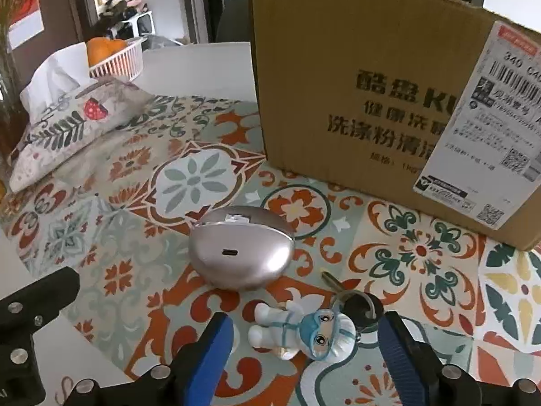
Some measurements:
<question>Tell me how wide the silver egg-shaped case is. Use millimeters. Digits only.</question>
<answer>61</answer>
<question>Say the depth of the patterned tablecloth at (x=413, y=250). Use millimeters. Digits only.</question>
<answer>176</answer>
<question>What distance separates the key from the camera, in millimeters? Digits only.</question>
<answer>149</answer>
